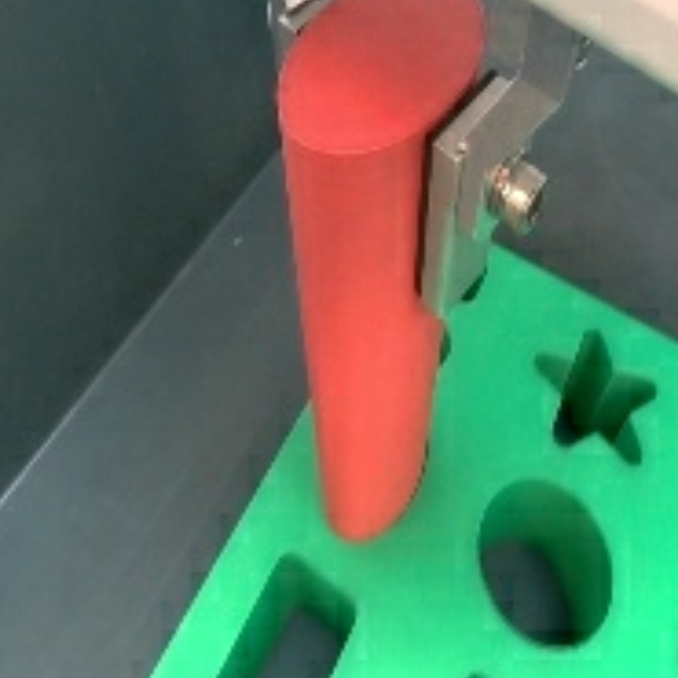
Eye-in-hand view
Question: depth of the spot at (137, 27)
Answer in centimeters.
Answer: Its depth is about 30.2 centimeters.

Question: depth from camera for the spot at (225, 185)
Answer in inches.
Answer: It's about 15.0 inches away.

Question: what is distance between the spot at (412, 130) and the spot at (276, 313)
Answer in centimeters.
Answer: It comes to 24.9 centimeters.

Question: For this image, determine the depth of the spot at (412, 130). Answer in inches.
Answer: Its depth is about 4.0 inches.

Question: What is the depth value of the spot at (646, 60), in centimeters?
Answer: 7.2 centimeters.

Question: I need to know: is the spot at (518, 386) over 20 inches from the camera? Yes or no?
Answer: no

